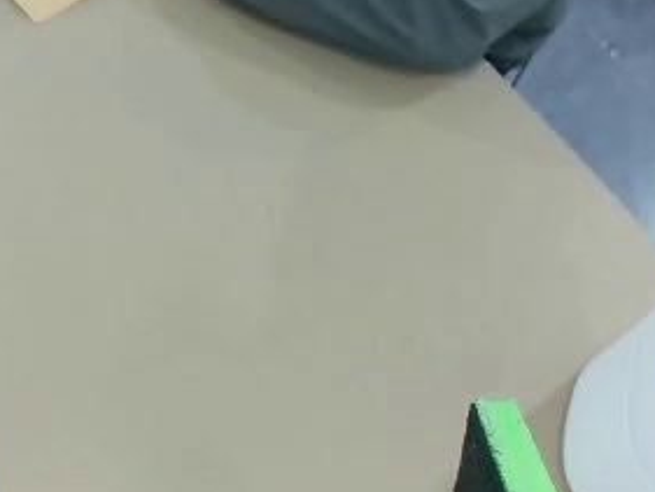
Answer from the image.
Prompt: Need the closer of the point at (x=26, y=404) and the point at (x=423, y=280) to the camera.
[a] the point at (x=26, y=404)
[b] the point at (x=423, y=280)
Response: a

Prompt: Need the closer of the point at (x=555, y=455) and the point at (x=106, y=17) to the camera.
[a] the point at (x=106, y=17)
[b] the point at (x=555, y=455)
Response: b

Prompt: distance from camera to the point at (x=234, y=31)?
[a] 0.407 m
[b] 0.629 m
Response: b

Prompt: How far away does the point at (x=530, y=232) sit from the point where this was shot?
[a] 0.300 m
[b] 0.596 m
Response: b

Prompt: What's the distance to the point at (x=332, y=276) from the camera position?
[a] 0.255 m
[b] 0.555 m
[c] 0.376 m
Response: b

Prompt: distance from the point at (x=234, y=31) to the point at (x=26, y=404)?
[a] 0.318 m
[b] 1.209 m
[c] 0.620 m
[d] 2.356 m
Response: a

Prompt: Estimate the true distance between the point at (x=106, y=17) and the point at (x=555, y=455).
[a] 0.220 m
[b] 0.453 m
Response: b

Prompt: How far are the point at (x=332, y=276) and the point at (x=423, y=280) from each other?
[a] 0.014 m
[b] 0.062 m
[c] 0.030 m
[d] 0.127 m
Response: b

